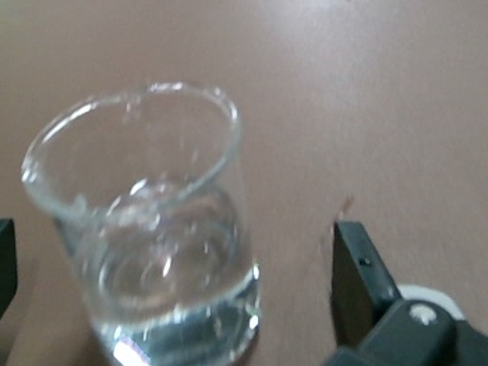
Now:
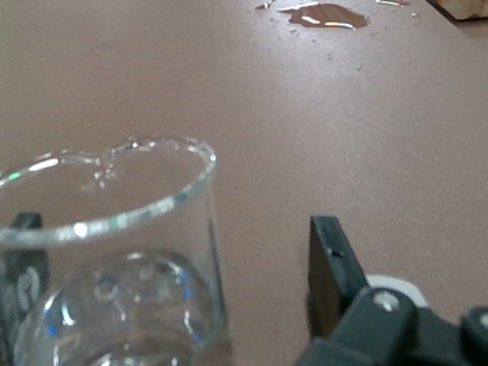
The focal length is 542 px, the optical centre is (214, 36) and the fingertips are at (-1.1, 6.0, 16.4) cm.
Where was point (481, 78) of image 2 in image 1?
[456, 6]
